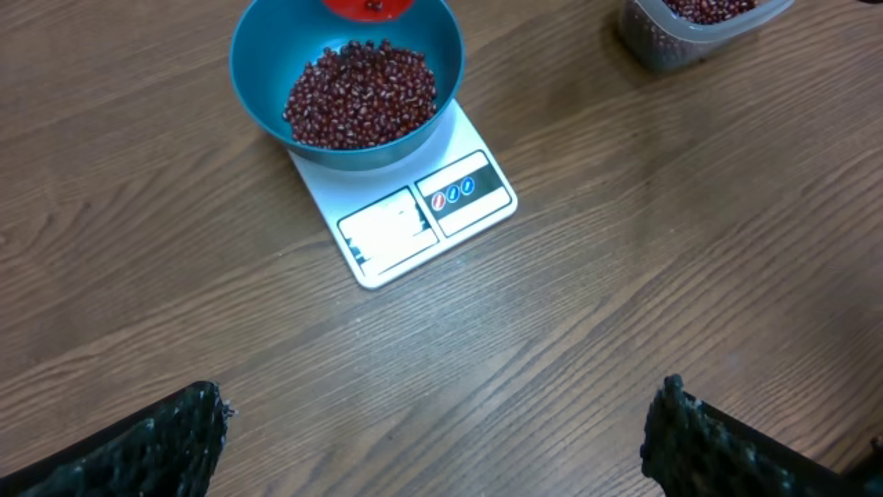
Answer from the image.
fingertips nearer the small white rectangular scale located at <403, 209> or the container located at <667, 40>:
The small white rectangular scale
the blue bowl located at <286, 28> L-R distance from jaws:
Left: 0.13 m
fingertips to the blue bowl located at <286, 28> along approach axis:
0.33 m
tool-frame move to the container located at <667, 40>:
Right: 0.20 m / up: 0.06 m / forward: 0.37 m
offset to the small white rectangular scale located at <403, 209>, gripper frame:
Left: 0.03 m / down: 0.06 m / forward: 0.28 m
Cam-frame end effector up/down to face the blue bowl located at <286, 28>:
Up
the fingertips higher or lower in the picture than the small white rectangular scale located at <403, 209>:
Lower
